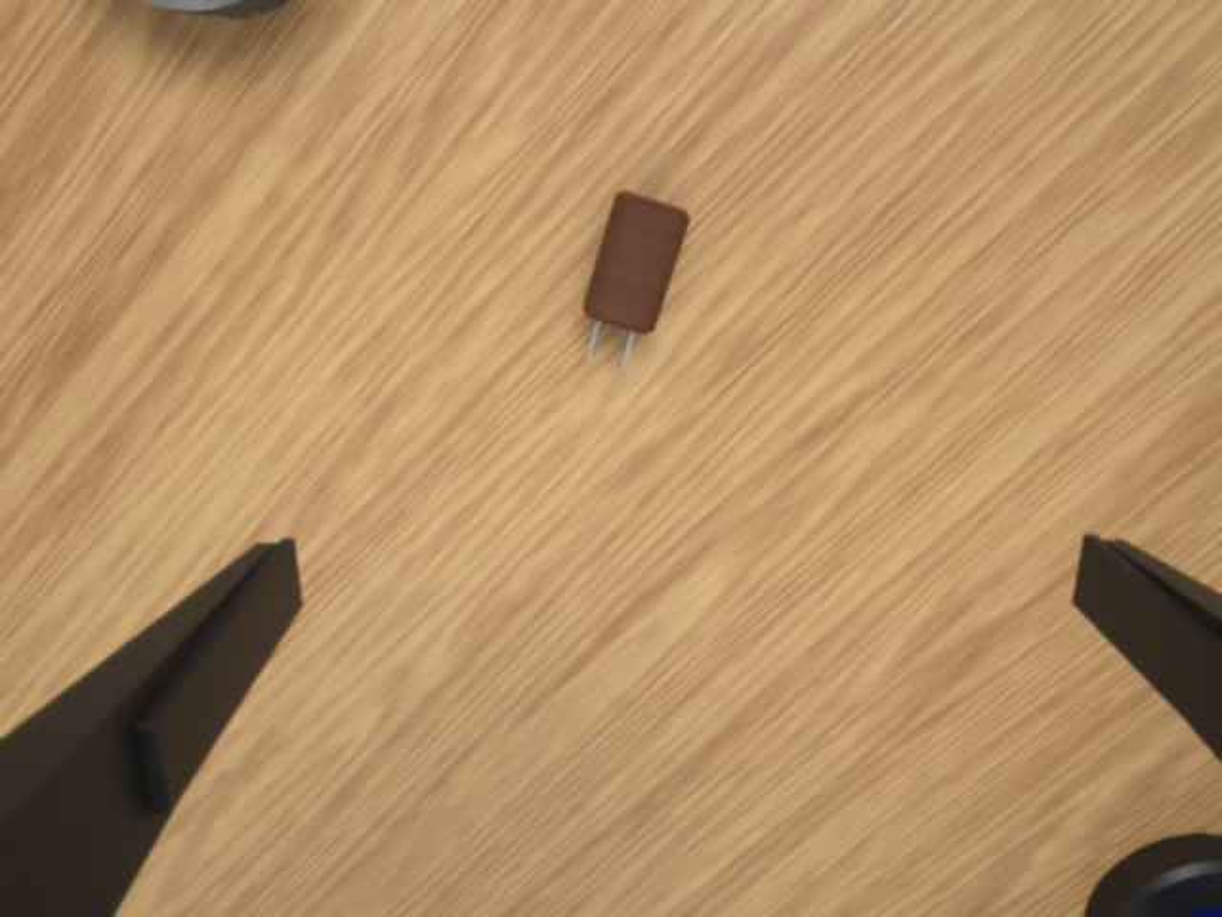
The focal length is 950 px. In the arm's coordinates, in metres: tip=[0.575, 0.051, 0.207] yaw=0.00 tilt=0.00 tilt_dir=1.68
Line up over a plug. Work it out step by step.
Plug: at (634, 266)
Spot straight below the gripper: (636, 283)
Offset right in the image ≈ -0.001 m
Offset up in the image ≈ 0.006 m
Image right, in the arm's axes = (cos(yaw), sin(yaw)) = (cos(0.00), sin(0.00)) = (1.000, 0.000)
Image up, in the arm's axes = (-sin(yaw), cos(yaw)) = (0.000, 1.000)
Move = offset right * image right + offset up * image up = -0.001 * (1.000, 0.000) + 0.006 * (0.000, 1.000) = (-0.001, 0.006) m
Target = tip + move = (0.575, 0.051) + (-0.001, 0.006) = (0.574, 0.057) m
Distance to move = sqrt((-0.001)^2 + 0.006^2) = 0.006 m
Already lined up (within 0.02 m)? 0.006 < 0.02, so yes
